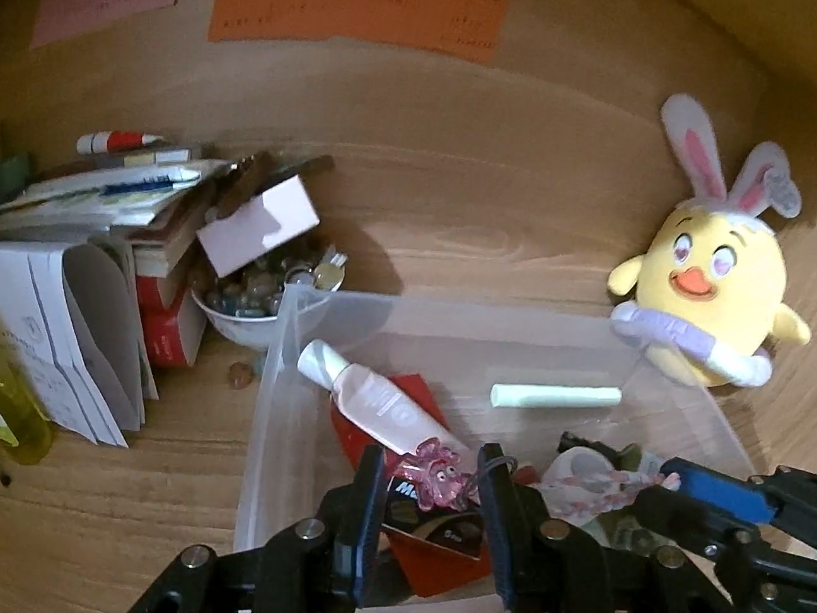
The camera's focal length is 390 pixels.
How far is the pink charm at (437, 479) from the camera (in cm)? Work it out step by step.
Physical span ≈ 3.4 cm
Endpoints: (413, 454), (464, 508)
Apparent span = √((464 − 413)² + (508 − 454)²) = 74 px
Distance from the camera = focal length × physical span / apparent span = 390 × 3.4 / 74 = 17.9 cm
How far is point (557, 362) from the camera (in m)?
0.27
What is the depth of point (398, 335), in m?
0.22
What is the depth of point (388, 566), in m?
0.14
